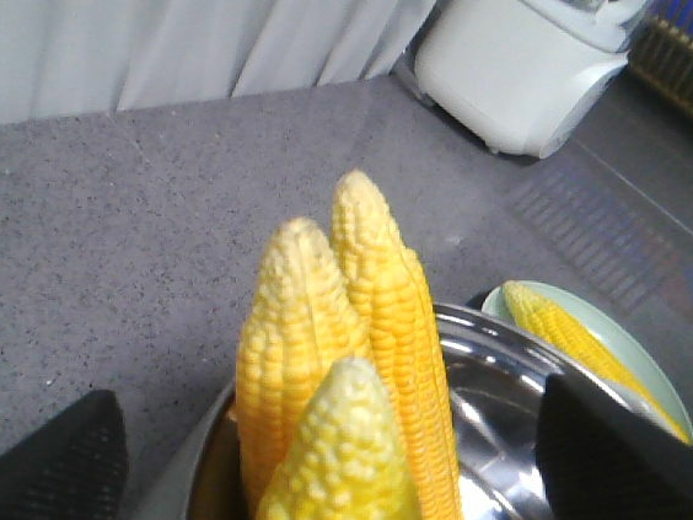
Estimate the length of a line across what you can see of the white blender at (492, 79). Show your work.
Physical size ≈ 21.7 cm
Opposite edges: (417, 79), (610, 79)
Size in the image = 610 − 417 = 193 px
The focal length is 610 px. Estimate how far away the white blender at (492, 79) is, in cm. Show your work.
Distance = focal length × physical size / size in the image = 610 × 21.7 / 193 = 68.6 cm
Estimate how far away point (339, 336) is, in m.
0.161
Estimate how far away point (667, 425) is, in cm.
34.3
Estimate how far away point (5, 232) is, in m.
0.377
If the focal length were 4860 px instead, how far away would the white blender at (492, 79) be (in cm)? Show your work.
Distance = focal length × physical size / size in the image = 4860 × 21.7 / 193 = 546.4 cm
